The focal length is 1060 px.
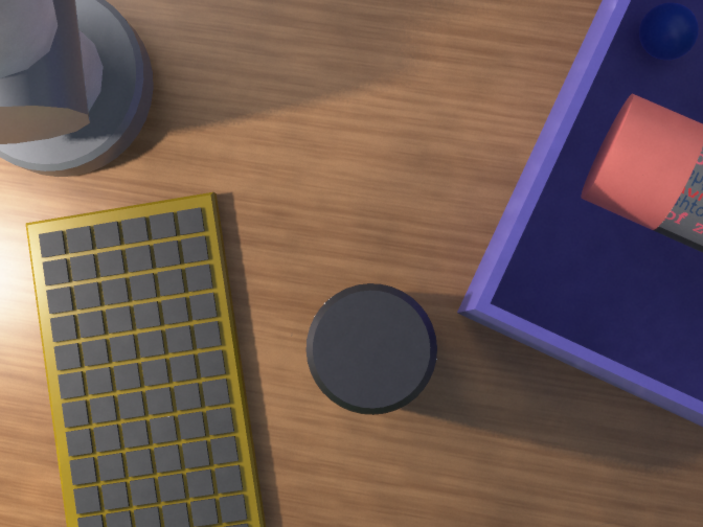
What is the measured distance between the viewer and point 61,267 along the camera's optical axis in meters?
0.699

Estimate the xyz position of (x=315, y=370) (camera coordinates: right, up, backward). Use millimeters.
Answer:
(-20, -60, -595)

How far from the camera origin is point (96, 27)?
68.9 cm

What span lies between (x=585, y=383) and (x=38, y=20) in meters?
0.407

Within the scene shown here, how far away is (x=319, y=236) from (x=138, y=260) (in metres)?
0.121

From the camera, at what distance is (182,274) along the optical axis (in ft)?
2.291

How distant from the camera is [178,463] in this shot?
0.688 meters

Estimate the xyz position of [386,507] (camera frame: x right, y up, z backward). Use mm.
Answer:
(23, -161, -697)

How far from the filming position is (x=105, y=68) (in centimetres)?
68.7

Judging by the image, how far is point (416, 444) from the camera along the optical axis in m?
0.699

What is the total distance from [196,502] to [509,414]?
0.698 feet

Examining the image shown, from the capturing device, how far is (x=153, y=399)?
27.21 inches

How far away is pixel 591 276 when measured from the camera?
0.697 meters

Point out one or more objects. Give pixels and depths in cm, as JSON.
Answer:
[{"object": "keyboard", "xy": [144, 367], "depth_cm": 69.3}, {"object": "can", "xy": [371, 348], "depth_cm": 59.4}, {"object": "ball", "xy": [669, 31], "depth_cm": 66.9}]

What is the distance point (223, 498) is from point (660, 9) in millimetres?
419
